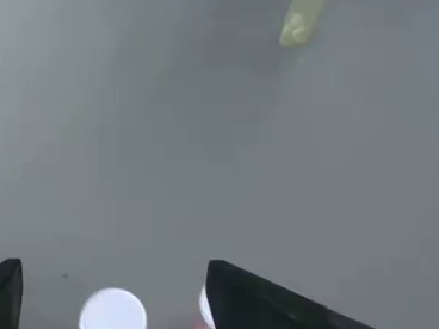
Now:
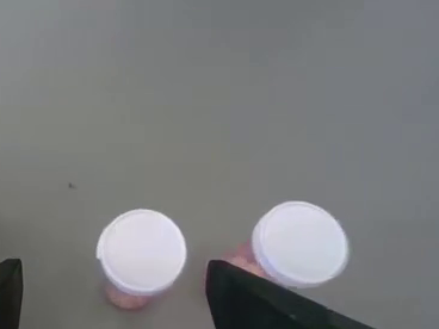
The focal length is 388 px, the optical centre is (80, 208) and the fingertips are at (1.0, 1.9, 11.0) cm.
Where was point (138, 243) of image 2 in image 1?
[109, 315]
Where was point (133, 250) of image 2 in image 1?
[105, 320]
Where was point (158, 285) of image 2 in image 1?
out of view
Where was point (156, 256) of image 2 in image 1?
[124, 323]
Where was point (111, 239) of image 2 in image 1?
[87, 312]
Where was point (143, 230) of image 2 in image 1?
[113, 305]
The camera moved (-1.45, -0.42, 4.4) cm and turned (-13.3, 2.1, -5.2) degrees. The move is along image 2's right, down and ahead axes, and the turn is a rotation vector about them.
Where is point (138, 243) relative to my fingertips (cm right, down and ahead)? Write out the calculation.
Match in image 1: (109, 315)
Lens distortion: small
With the camera's turn undone = (109, 315) rotated by (13.3, -2.1, 5.2) degrees = (88, 224)
Disparity in x = 88 - 138 = -50 px
Pixels from centre = 88 - 80 = 8 px
Depth = (focal length * move right - pixels from centre * move ahead) / disparity = (388 * (-1.45) - 8 * 4.4) / (-50) = (-562.6 - 35.2) / (-50) = -597.8 / (-50) = 12.0 cm
Right of the camera = (x - centre x) * depth / focal length = (138 - 80) * 12.0 / 388 = 1.8 cm
Down from the camera = (y - centre y) * depth / focal length = (243 - 208) * 12.0 / 388 = 1.1 cm
Offset = (right, down, depth) - fingertips = (1.8, 1.1, 12.0) - (1.0, 1.9, 11.0) = (0.8, -0.8, 1.0) cm
If I closed now, would that point be between the fingertips? maybe
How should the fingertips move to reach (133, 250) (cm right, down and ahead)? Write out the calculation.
Match in image 1: (105, 320)
Lens distortion: small
With the camera's turn undone = (105, 320) rotated by (13.3, -2.1, 5.2) degrees = (84, 228)
Disparity in x = 84 - 133 = -49 px
Pixels from centre = 84 - 80 = 4 px
Depth = (focal length * move right - pixels from centre * move ahead) / disparity = (388 * (-1.45) - 4 * 4.4) / (-49) = (-562.6 - 17.6) / (-49) = -580.2 / (-49) = 11.8 cm
Right of the camera = (x - centre x) * depth / focal length = (133 - 80) * 11.8 / 388 = 1.6 cm
Down from the camera = (y - centre y) * depth / focal length = (250 - 208) * 11.8 / 388 = 1.3 cm
Offset = (right, down, depth) - fingertips = (1.6, 1.3, 11.8) - (1.0, 1.9, 11.0) = (0.6, -0.6, 0.8) cm
If I closed now, would that point be between the fingertips? maybe
